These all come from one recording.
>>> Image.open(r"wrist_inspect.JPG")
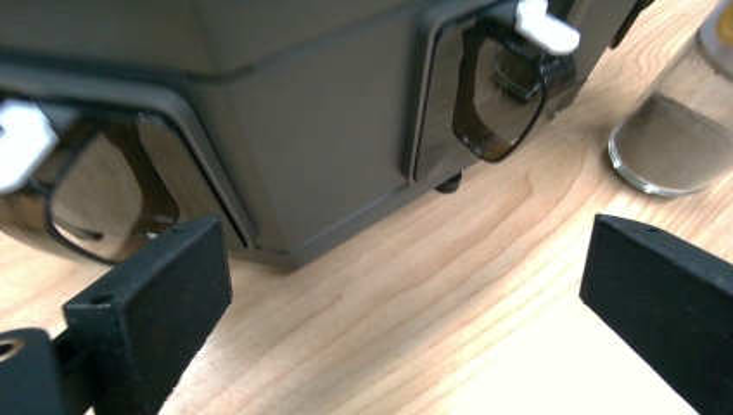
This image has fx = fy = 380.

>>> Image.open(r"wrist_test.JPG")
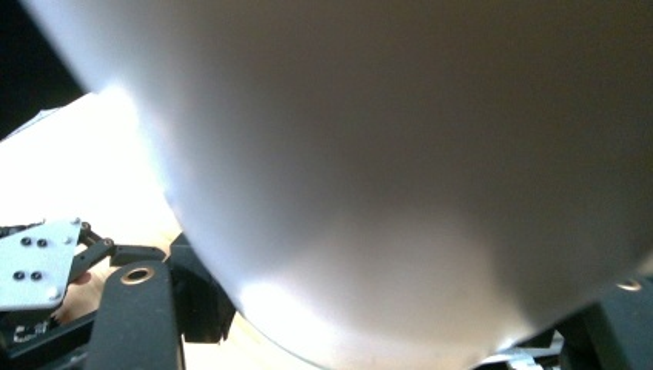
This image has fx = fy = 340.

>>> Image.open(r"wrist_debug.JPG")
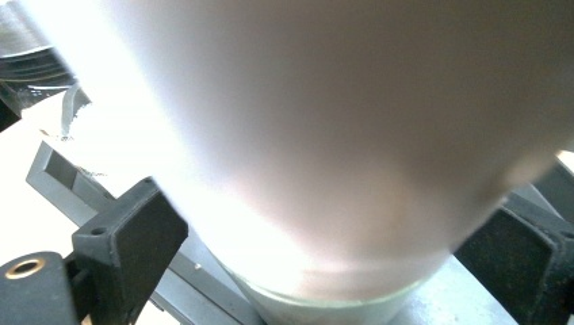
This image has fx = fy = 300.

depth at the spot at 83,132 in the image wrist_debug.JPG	119 millimetres.
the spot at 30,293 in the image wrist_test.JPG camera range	241 millimetres.
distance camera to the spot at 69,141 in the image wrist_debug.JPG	121 millimetres.
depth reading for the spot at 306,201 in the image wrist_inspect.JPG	153 millimetres.
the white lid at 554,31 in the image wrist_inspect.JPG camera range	136 millimetres.
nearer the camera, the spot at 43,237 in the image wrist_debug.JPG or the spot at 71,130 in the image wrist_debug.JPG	The spot at 71,130 in the image wrist_debug.JPG.
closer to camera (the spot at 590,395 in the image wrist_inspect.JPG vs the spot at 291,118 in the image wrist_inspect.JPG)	The spot at 291,118 in the image wrist_inspect.JPG.
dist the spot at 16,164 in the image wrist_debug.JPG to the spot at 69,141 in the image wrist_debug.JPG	321 millimetres.
